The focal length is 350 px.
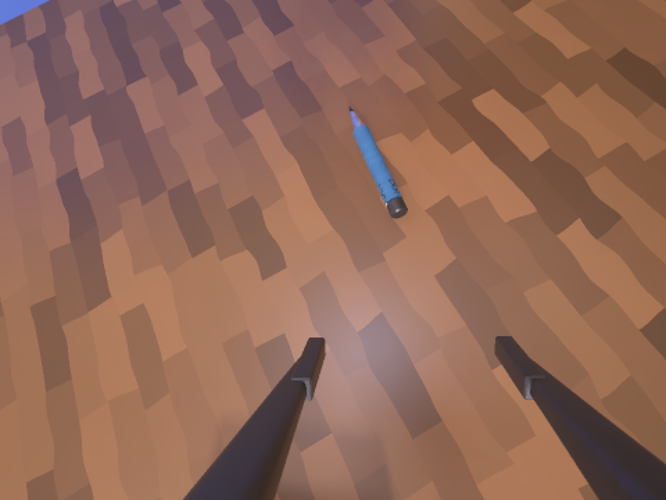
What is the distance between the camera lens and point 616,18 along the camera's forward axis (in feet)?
0.813

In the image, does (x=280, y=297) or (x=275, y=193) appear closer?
(x=280, y=297)

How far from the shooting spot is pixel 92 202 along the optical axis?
0.991 ft

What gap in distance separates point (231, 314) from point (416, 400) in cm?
12.9

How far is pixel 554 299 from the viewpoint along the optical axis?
19.2cm

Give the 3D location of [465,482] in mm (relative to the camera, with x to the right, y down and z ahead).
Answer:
(68, 119, 174)

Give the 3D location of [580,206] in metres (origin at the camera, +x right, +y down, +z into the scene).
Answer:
(0.156, -0.028, 0.207)

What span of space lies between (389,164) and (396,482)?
0.641ft

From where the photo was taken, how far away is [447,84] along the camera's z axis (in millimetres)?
263

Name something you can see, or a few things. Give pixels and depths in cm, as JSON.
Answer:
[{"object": "marker", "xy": [378, 168], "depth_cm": 23.7}]

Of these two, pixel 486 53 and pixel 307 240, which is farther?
pixel 486 53

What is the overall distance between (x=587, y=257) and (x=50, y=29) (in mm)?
540

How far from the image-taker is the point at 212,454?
0.211 metres

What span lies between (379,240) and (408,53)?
165mm

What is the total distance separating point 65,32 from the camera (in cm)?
39.4

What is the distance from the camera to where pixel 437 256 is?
218mm

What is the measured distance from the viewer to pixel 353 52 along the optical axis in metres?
0.297
